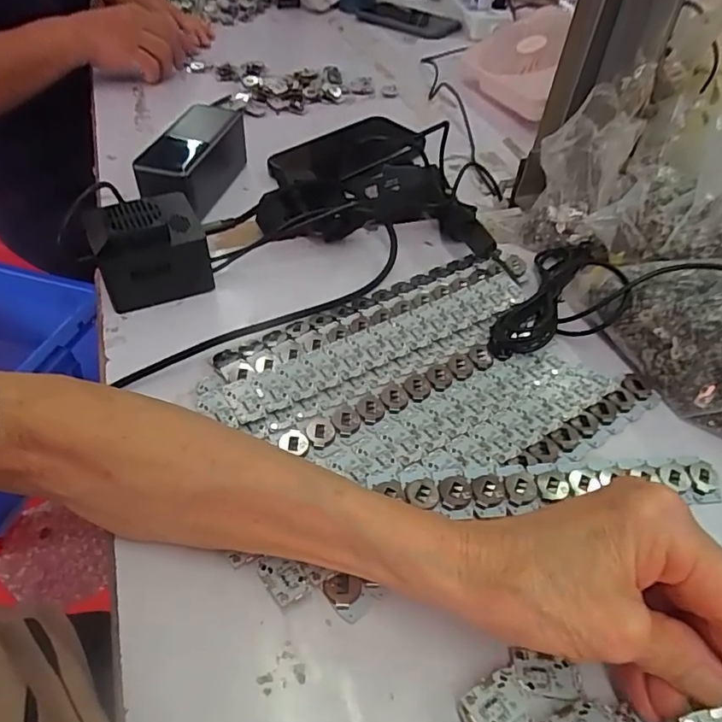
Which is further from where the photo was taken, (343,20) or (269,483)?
(343,20)

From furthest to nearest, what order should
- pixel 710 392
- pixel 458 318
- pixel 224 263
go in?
pixel 224 263
pixel 458 318
pixel 710 392

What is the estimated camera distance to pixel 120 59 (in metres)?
0.70

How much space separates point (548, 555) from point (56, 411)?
213mm

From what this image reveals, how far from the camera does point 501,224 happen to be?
1.664 ft

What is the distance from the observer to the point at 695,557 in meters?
0.17

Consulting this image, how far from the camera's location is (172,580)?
0.778 feet

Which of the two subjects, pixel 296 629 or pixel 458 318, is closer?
pixel 296 629

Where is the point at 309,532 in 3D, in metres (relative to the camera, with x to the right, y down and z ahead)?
(-0.023, 0.075, 0.215)

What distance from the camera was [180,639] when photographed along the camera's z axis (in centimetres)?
21.8

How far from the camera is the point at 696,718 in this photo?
0.603 feet

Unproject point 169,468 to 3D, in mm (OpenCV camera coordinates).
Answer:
(-86, 49, 222)

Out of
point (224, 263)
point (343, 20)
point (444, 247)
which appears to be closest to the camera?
point (224, 263)

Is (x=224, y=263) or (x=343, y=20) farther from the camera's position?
(x=343, y=20)

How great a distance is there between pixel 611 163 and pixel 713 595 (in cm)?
34.2

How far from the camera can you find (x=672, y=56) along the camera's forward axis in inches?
17.32

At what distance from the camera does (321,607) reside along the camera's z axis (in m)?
0.23

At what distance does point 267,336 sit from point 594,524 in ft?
0.78

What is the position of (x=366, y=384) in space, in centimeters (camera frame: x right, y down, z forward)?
(0.2, 1.7, 33.5)

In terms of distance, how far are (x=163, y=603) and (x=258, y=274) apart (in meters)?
0.28

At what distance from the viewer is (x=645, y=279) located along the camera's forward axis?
14.36 inches

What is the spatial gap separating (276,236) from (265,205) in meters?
0.04

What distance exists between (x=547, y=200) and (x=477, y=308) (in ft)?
0.47
